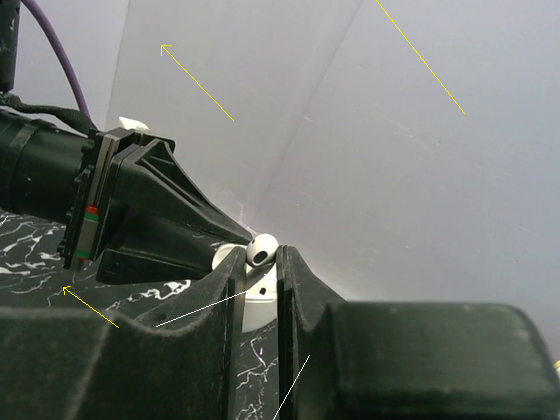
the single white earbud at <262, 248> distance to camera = 0.15m.
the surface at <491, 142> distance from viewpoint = 0.47m.
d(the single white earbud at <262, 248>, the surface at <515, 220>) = 0.48m.
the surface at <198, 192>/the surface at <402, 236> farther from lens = The surface at <402, 236>.
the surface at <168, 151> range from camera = 0.25m.
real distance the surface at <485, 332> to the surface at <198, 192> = 0.21m.
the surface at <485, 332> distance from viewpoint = 0.03m.
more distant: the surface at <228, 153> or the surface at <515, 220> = The surface at <228, 153>.
